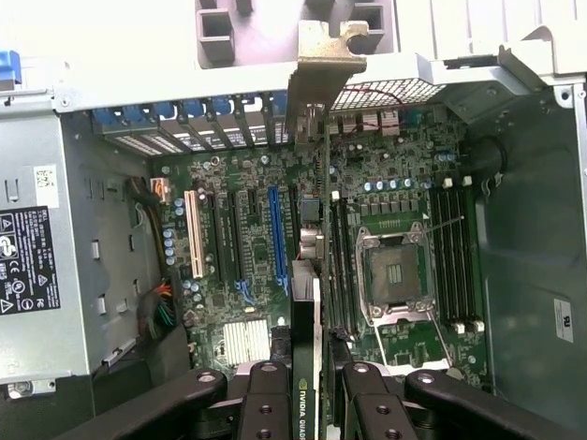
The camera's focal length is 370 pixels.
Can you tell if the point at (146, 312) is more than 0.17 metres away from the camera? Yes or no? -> Yes.
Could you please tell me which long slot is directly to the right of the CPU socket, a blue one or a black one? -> Black slots are directly to the right of the CPU socket.
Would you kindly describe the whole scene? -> A robot gripper is holding a card marked NVIDIA Quadro above the inside of an open computer case. Below it is a green circuit board with various slots and a square processor socket. A metal box with a black label is on the left side of the case.
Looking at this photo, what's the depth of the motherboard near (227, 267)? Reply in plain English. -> It's 0.373 metres away.
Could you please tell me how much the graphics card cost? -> I can't tell from the photo.
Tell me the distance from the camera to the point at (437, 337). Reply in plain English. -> About 0.382 metres.
